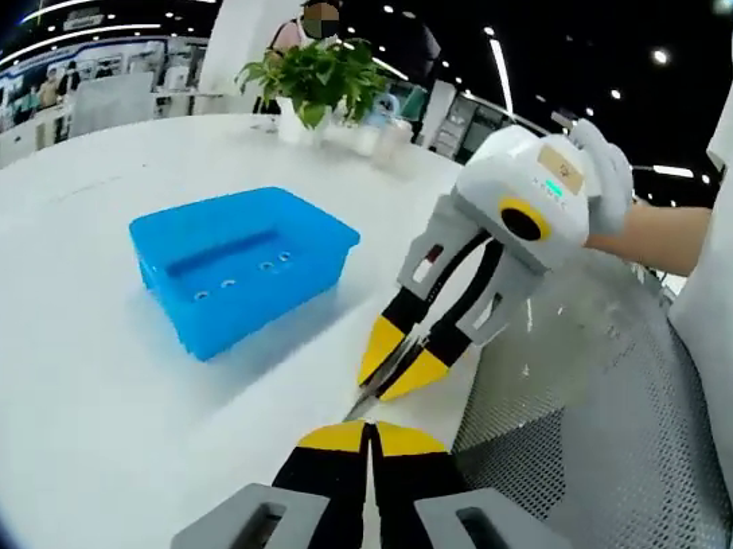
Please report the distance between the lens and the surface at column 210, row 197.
approximately 13.4 inches

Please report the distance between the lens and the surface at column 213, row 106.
approximately 89.4 inches

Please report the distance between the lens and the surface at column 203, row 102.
approximately 90.6 inches

